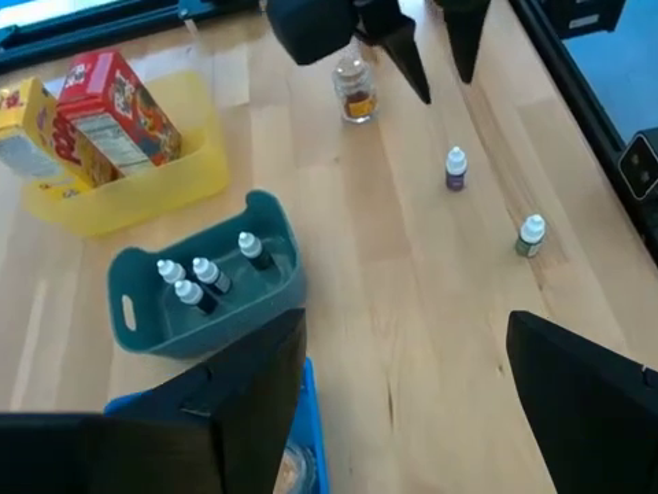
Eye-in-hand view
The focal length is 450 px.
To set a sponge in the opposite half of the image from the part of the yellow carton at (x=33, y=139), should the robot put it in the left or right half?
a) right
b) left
a) right
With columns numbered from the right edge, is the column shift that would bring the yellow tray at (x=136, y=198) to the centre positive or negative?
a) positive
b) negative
b) negative
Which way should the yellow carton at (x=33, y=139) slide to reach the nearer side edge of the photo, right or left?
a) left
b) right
a) left
